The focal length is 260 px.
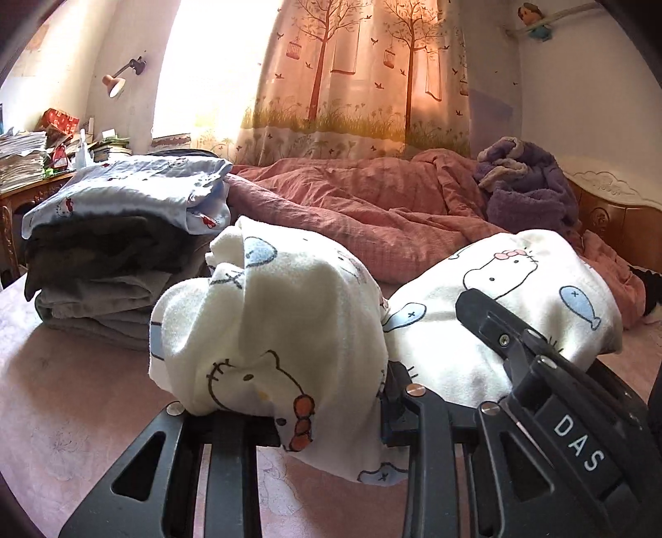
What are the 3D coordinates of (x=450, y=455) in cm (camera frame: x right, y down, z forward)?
(3.1, 4.6, 4.8)

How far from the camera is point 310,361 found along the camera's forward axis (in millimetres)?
71

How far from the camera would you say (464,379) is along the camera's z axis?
8.9 cm

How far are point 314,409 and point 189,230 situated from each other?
19.0 centimetres

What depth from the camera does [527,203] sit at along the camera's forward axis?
505 millimetres

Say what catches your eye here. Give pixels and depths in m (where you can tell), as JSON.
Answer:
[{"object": "rumpled pink quilt", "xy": [372, 215], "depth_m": 0.452}, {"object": "cluttered desk", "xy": [29, 166]}, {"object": "purple blanket", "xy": [530, 186], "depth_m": 0.555}, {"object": "white pants", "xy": [281, 323], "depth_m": 0.069}]

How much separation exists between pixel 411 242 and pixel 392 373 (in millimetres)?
347

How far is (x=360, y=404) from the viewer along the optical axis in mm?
72

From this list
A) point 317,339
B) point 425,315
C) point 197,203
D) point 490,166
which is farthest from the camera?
point 490,166

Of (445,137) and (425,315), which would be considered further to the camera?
(445,137)

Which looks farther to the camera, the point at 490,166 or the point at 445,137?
the point at 445,137

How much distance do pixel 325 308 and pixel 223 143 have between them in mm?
1272

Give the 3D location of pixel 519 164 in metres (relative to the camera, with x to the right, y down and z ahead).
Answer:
(0.598, -0.351, 0.577)

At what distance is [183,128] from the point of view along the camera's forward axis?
1034mm

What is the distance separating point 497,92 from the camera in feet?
3.380

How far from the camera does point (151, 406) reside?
5.76 inches

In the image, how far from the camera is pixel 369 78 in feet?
3.033

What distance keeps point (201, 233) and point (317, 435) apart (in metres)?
0.201
